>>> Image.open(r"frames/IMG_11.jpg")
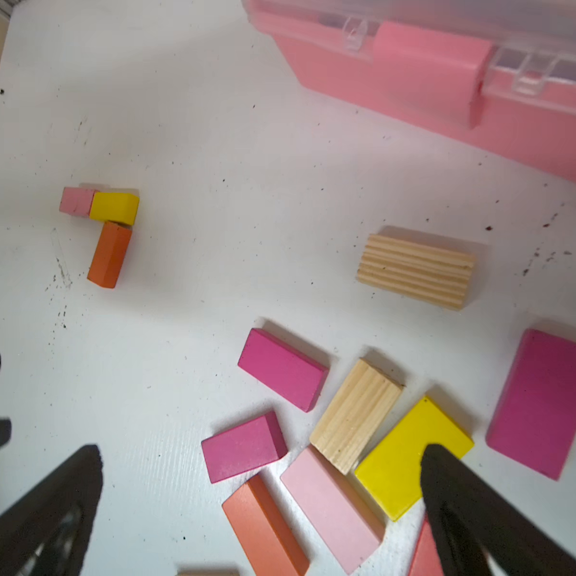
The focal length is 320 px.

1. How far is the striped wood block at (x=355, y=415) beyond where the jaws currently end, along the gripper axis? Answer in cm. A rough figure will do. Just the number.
8
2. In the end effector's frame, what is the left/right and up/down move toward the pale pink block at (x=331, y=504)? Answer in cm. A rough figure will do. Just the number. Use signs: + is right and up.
[4, -11]
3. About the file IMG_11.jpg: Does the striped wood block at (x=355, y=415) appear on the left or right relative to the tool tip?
right
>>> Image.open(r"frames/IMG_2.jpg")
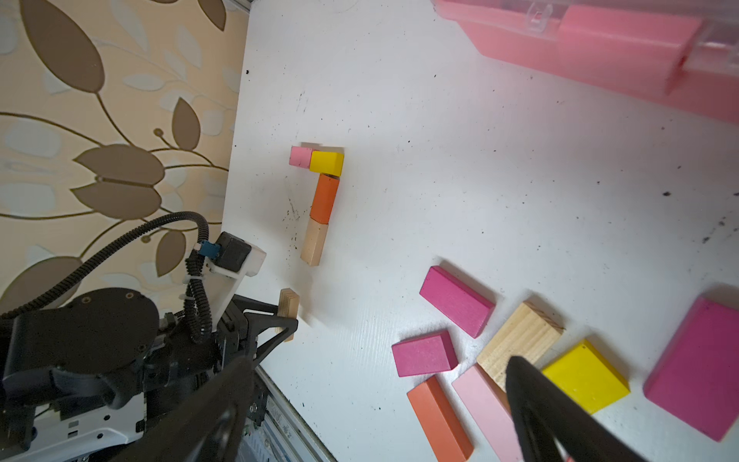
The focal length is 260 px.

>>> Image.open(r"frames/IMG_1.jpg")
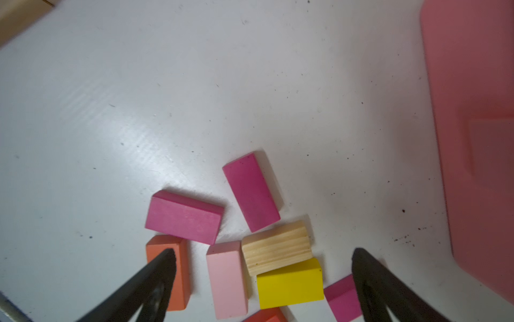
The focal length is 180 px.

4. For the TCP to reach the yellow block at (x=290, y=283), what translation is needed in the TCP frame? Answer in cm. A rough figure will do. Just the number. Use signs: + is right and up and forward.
[3, -8, 4]
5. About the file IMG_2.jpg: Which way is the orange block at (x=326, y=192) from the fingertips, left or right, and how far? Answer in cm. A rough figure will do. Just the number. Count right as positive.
-7
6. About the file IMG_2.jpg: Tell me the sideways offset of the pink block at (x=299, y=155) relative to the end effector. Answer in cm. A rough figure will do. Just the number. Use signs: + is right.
-12
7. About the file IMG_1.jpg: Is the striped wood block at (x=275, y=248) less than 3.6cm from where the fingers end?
no
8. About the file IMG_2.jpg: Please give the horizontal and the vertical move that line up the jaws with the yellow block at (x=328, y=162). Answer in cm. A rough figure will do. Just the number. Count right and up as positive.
[-6, 1]
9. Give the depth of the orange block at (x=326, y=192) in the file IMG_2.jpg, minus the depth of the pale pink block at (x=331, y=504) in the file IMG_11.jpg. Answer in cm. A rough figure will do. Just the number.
15
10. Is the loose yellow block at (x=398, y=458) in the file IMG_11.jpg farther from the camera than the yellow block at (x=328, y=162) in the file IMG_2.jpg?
no
